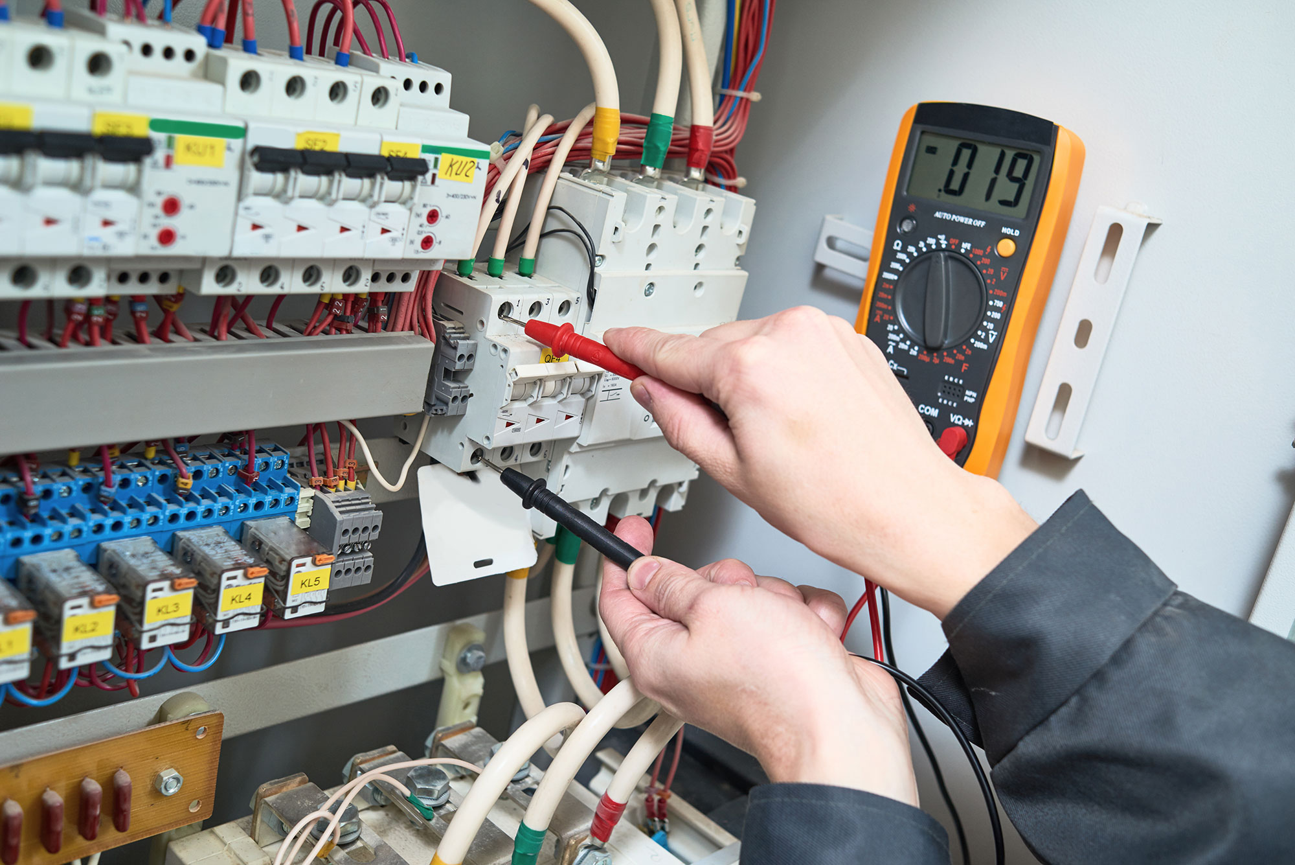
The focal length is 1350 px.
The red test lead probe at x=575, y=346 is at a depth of 0.595 m.
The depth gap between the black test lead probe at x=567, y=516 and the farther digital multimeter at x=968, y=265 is 0.112 m.
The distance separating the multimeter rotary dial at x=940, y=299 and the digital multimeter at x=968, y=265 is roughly 0.024 m.
